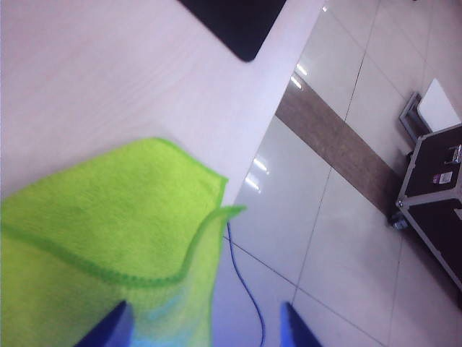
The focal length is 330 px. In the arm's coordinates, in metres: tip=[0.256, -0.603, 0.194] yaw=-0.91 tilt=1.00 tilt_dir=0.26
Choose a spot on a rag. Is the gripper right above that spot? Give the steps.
Rag: at (101, 238)
Going straight down, the gripper lands at: (104, 303)
Offset right in the image ≈ -0.009 m
Offset up in the image ≈ 0.039 m
Image right, in the arm's axes = (cos(yaw), sin(yaw)) = (cos(-0.91), sin(-0.91)) = (0.614, -0.790)
Image up, in the arm's axes = (-sin(yaw), cos(yaw)) = (0.790, 0.614)
Move = offset right × image right + offset up × image up = -0.009 × (0.614, -0.790) + 0.039 × (0.790, 0.614) = (0.025, 0.031) m
New position = tip + move = (0.256, -0.603) + (0.025, 0.031) = (0.281, -0.572) m
Length of the move = √(0.025² + 0.031²) = 0.040 m
Lined up (within 0.02 m)? 0.040 ≥ 0.02, so no
